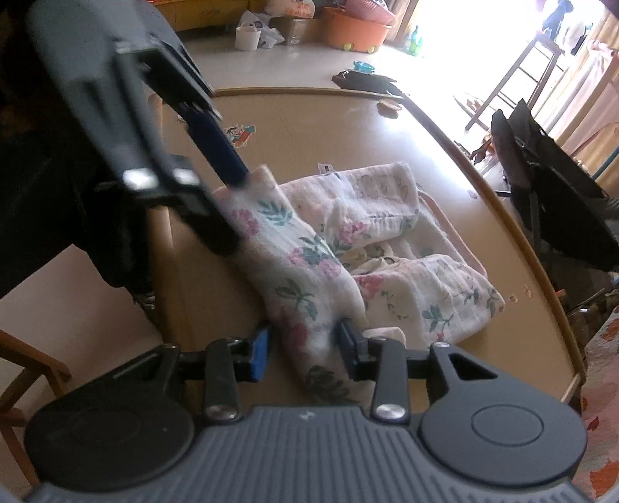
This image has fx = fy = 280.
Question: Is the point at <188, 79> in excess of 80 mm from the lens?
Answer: yes

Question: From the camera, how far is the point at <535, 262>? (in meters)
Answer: 0.265 m

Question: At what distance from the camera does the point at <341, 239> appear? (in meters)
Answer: 0.200 m

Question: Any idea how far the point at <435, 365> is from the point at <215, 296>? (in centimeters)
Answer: 13.3 cm

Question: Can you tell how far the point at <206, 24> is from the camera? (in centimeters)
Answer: 131.2 cm

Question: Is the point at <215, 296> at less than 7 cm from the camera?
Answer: no

